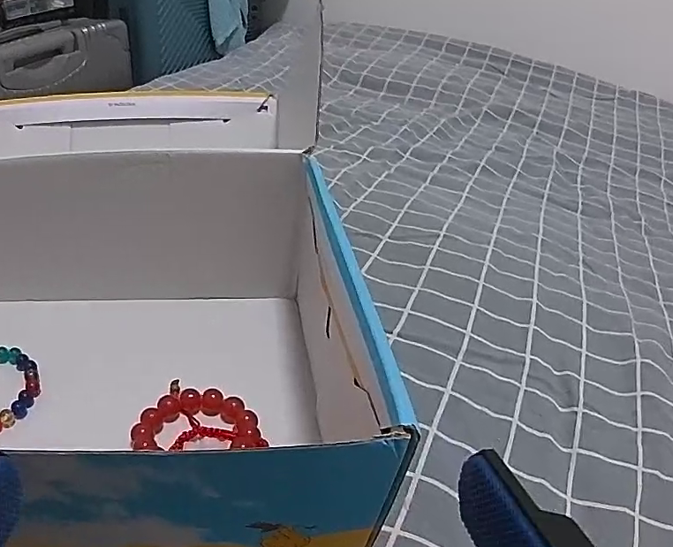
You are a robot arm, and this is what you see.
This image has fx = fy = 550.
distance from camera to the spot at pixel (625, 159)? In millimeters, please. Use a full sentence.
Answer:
The camera is separated from the spot at pixel (625, 159) by 860 millimetres.
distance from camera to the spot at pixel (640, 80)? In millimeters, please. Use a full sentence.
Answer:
The camera is separated from the spot at pixel (640, 80) by 1050 millimetres.
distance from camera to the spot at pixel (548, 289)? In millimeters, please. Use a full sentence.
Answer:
The camera is separated from the spot at pixel (548, 289) by 476 millimetres.
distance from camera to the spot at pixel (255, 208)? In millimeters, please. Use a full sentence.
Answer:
The camera is separated from the spot at pixel (255, 208) by 371 millimetres.
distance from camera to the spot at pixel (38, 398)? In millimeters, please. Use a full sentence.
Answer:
The camera is separated from the spot at pixel (38, 398) by 301 millimetres.
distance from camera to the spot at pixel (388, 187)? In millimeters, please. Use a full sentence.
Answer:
The camera is separated from the spot at pixel (388, 187) by 635 millimetres.
